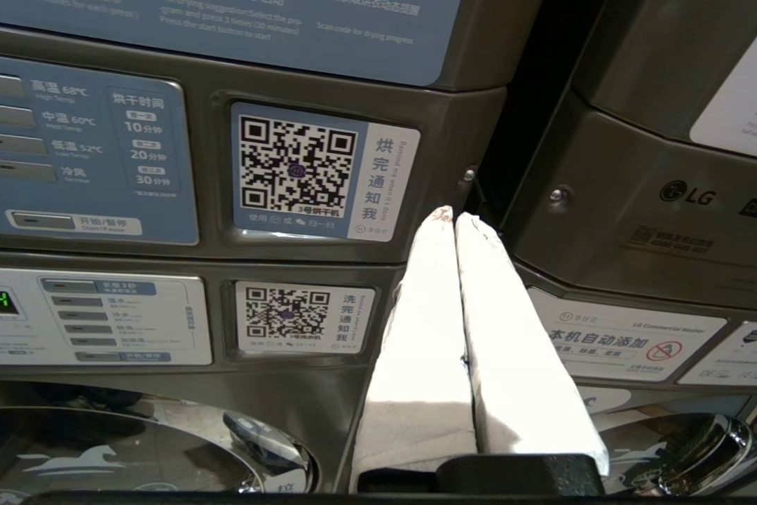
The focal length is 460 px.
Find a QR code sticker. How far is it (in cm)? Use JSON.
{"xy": [297, 156], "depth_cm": 25.5}
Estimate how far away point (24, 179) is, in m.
0.234
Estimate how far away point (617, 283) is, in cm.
35.8
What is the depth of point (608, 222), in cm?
31.5
